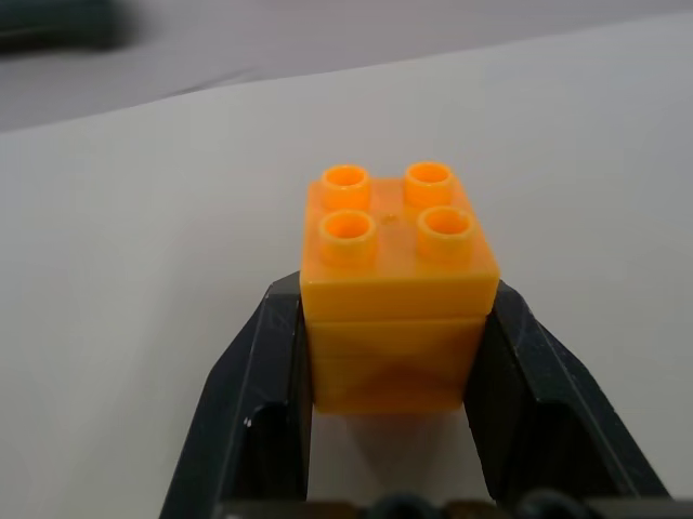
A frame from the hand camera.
Prompt: i need the depth for the point at (201, 417)
[inches] Reply in plain English.
Response: About 2.4 inches.

Prompt: What's the camera depth reading for the point at (413, 473) in inches? Reply in plain English.
Response: 3.1 inches, roughly.

Prompt: For this image, determine the depth of the orange-yellow cube at (394, 292). [inches] Reply in plain English.
Response: Estimated at 2.7 inches.

Prompt: How far does the camera sit from the point at (374, 489) in inches? Reply in plain English.
Response: Its depth is about 3.0 inches.

